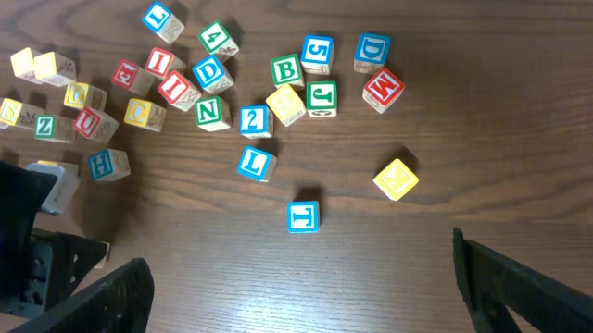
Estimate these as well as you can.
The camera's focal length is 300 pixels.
Q: As the camera sees it, on which side, right or left, is the yellow block at (139, 105) free to be touched without a sideways swipe also catching the cube at (373, 43)?
A: Left.
Q: If you covered the left half of this photo with your hand, would most of the yellow block at (139, 105) still be visible?
A: No.
